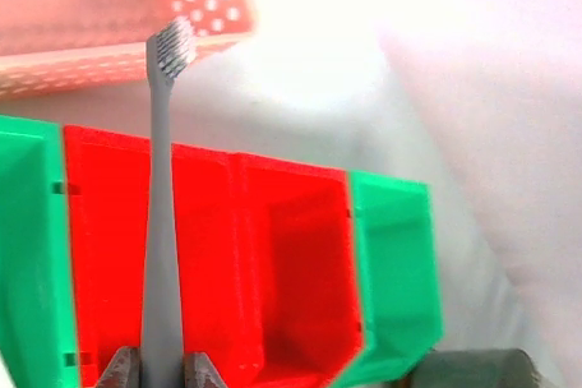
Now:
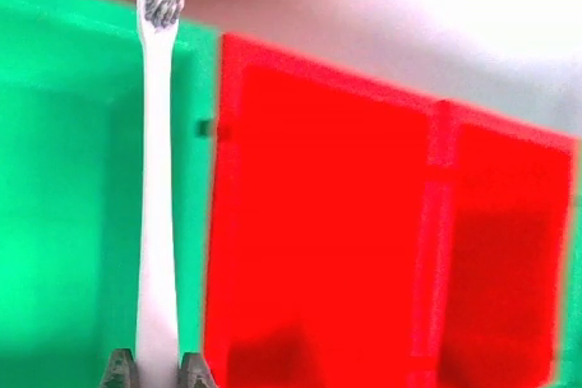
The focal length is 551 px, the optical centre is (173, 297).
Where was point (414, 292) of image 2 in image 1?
[233, 288]
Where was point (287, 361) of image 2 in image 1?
hidden
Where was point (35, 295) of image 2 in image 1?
out of view
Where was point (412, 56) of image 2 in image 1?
[228, 125]
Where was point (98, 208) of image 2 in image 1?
out of view
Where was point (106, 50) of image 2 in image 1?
out of view
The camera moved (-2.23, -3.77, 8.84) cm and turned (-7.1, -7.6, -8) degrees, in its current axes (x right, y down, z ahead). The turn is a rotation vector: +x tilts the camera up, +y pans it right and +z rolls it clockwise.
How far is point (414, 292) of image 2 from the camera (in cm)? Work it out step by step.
Same point in image 1: (233, 288)
Lens distortion: small
Without the rotation = (233, 288) rotated by (7.1, 7.6, 8) degrees = (315, 232)
Disparity in x = 315 - 414 = -99 px
Pixels from centre = 315 - 173 = 142 px
Depth = (focal length * move right - pixels from centre * move ahead) / disparity = (551 * (-2.23) - 142 * 8.84) / (-99) = (-1228.73 - 1255.28) / (-99) = -2484.01 / (-99) = 25.1 cm
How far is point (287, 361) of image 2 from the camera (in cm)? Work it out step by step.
Same point in image 1: hidden, so can't triangulate
Depth by eye: about 31.3 cm
